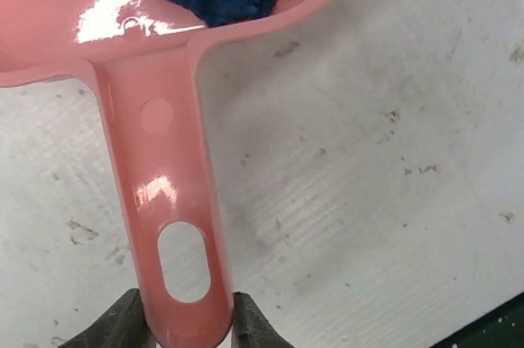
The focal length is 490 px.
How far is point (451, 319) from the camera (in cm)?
23.6
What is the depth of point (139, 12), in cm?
15.3
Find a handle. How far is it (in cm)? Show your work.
Location: (148, 98)
Opposite edges: (123, 212), (216, 196)
Span in pixels = √((216 − 123)² + (212 − 196)²) = 94 px
Real span ≈ 2.4 cm
Depth = focal length × real span / span in pixels = 490 × 2.4 / 94 = 12.5 cm
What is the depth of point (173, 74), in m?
0.121
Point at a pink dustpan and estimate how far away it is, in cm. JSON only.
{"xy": [5, 27], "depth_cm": 15.3}
